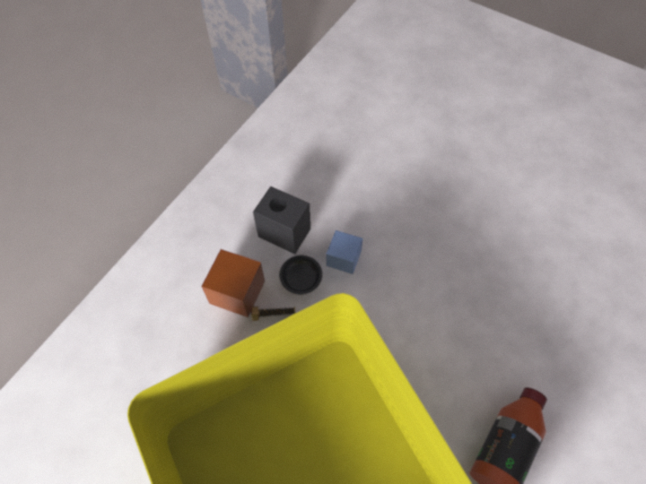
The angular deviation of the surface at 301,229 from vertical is 0 deg.
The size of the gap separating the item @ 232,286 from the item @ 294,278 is 0.02 m.
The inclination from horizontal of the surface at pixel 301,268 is 2 deg.
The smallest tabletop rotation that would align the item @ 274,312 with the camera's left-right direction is 4 deg.
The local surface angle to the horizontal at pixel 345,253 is 1 deg.
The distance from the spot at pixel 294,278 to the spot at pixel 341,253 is 0.08 m.
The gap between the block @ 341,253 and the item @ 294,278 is 0.01 m.
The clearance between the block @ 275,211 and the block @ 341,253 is 0.04 m.
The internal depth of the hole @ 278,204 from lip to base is 0.02 m.
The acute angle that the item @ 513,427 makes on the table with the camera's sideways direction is 57 deg.
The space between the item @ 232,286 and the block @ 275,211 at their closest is 0.06 m.
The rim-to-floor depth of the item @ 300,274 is 0.01 m.
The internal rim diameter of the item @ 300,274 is 0.05 m.
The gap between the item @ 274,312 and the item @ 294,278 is 0.02 m.
